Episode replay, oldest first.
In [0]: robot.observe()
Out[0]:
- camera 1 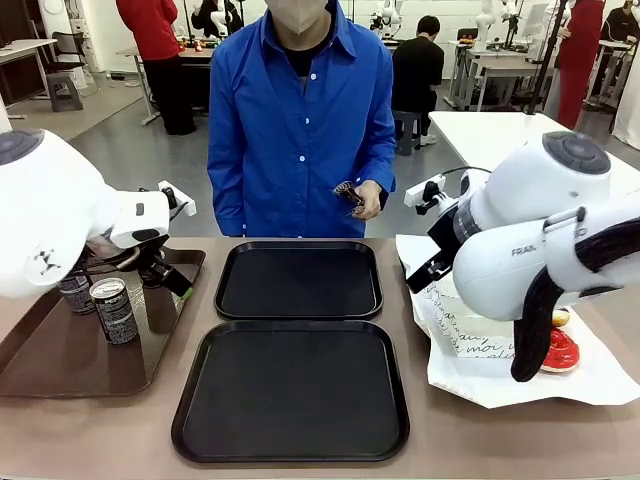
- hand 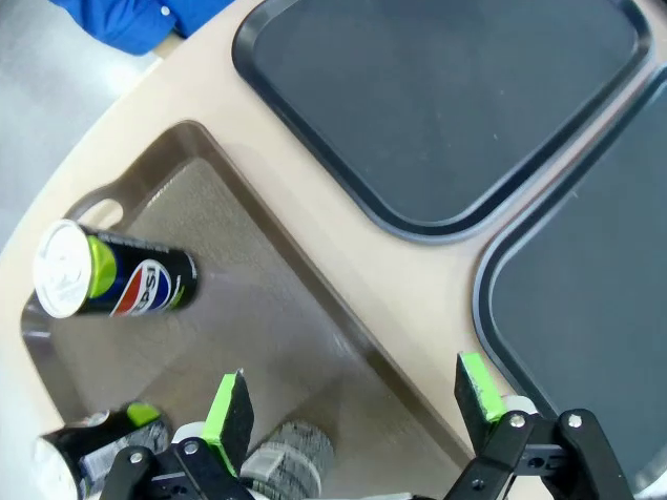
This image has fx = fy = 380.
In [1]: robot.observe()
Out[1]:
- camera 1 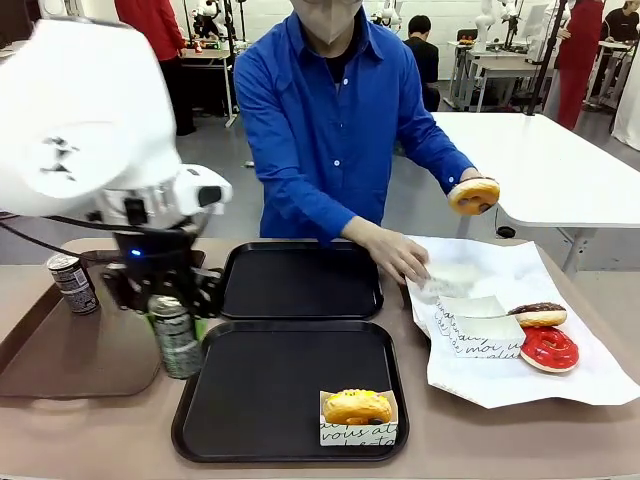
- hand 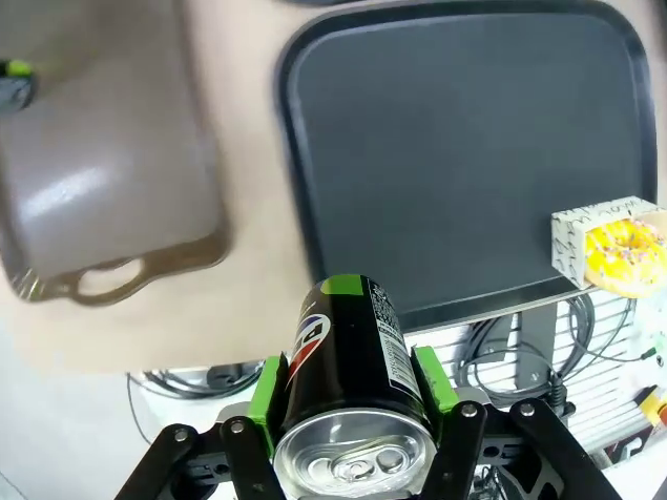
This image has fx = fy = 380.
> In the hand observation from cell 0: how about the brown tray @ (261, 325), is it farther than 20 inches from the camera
no
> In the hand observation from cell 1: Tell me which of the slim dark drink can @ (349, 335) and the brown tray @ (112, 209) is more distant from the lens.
brown tray
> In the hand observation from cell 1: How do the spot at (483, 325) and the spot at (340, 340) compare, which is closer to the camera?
spot at (340, 340)
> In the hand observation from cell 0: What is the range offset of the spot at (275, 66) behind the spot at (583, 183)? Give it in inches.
1.9
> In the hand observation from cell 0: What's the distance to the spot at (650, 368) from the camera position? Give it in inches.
8.3
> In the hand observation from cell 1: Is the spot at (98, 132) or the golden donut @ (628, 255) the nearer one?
golden donut @ (628, 255)
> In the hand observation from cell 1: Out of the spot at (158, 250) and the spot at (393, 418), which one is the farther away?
spot at (158, 250)
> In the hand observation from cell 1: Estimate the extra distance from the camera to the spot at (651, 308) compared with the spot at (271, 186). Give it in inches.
7.5
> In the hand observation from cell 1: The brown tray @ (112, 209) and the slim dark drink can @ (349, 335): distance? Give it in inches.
10.6
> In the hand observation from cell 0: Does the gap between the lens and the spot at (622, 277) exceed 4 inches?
yes
